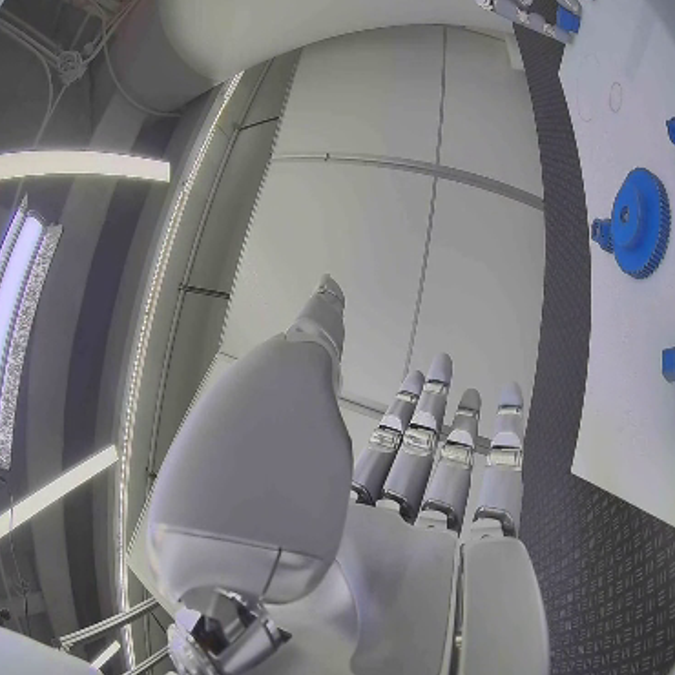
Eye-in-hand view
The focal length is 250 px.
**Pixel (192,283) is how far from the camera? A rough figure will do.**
170 cm

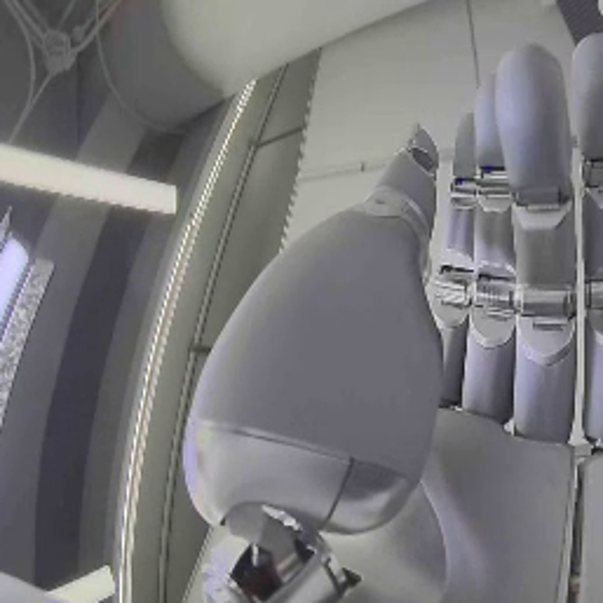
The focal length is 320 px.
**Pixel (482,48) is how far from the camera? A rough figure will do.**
89 cm

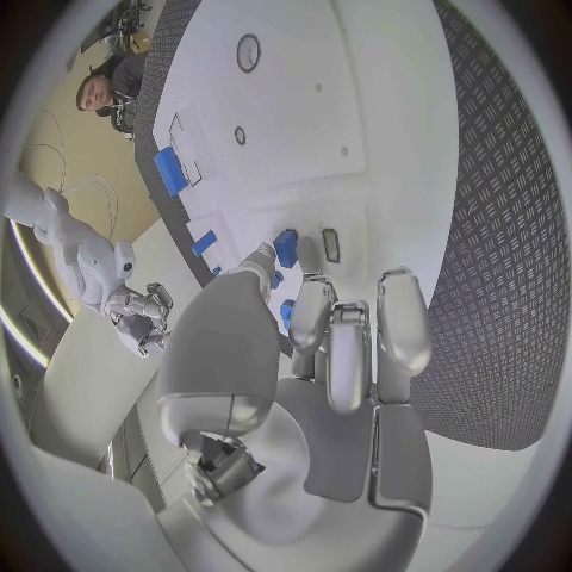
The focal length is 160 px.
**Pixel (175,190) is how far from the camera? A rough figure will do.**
19 cm

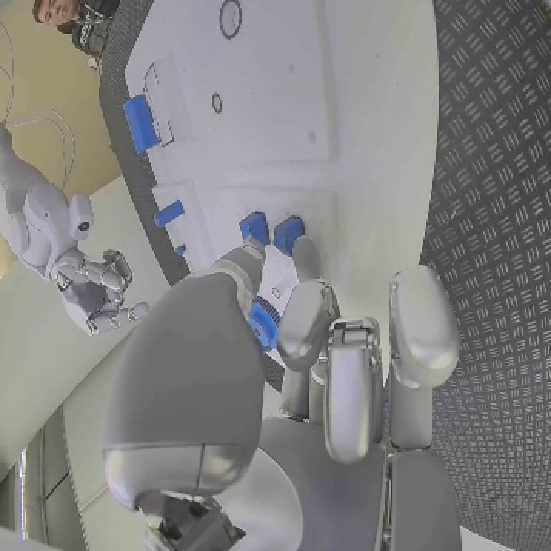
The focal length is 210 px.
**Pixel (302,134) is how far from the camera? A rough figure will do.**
10 cm

